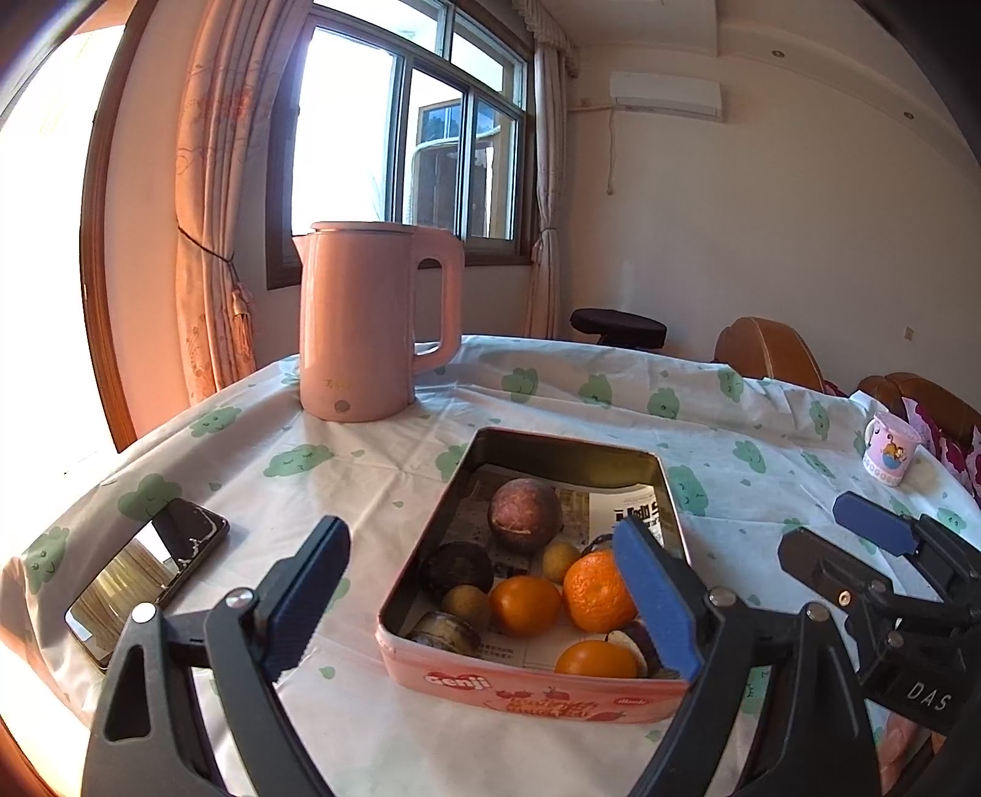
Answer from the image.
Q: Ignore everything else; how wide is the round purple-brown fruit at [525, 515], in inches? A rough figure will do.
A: 2 inches
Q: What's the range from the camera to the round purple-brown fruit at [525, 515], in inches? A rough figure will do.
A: 9 inches
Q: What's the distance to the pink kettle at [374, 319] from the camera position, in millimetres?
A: 369 millimetres
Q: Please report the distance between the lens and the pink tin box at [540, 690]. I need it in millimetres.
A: 122 millimetres
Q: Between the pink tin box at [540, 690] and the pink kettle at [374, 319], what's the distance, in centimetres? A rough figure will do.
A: 35 centimetres
